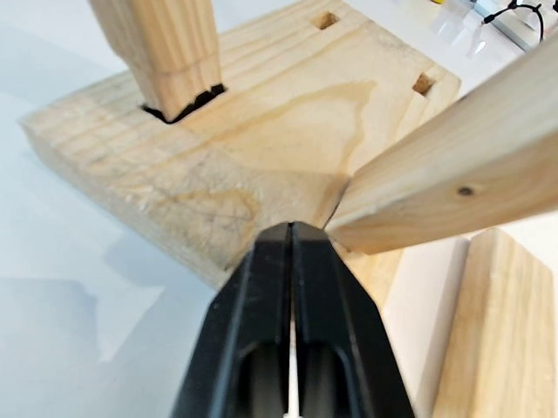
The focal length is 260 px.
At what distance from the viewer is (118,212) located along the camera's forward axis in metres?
0.105

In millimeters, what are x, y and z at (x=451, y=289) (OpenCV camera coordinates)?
(103, 41, 162)

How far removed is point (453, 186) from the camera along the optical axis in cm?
7.0

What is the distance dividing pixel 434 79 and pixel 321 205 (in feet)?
0.499

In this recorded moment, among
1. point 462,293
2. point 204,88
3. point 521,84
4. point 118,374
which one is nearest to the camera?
point 521,84

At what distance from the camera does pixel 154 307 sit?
4.15 inches

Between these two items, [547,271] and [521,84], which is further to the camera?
[547,271]

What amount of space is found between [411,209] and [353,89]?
0.111 m

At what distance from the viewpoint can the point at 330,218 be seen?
4.44 inches

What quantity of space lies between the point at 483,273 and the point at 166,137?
181 mm

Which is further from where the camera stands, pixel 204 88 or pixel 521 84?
pixel 204 88

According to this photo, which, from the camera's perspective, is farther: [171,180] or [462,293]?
[462,293]

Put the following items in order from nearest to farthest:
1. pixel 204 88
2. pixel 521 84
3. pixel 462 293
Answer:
pixel 521 84 → pixel 204 88 → pixel 462 293

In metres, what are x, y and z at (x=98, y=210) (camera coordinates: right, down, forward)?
(-0.080, -0.005, 0.115)

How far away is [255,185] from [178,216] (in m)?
0.033

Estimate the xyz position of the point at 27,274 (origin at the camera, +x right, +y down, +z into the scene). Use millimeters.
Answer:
(-95, 20, 98)

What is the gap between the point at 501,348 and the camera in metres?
0.127

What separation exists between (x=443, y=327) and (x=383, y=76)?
161mm

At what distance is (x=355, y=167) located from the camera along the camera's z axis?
0.131 metres

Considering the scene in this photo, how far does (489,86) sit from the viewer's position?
7.6cm

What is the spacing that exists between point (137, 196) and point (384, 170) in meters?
0.093

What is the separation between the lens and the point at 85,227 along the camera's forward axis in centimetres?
11.1

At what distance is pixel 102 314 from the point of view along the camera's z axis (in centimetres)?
10.0
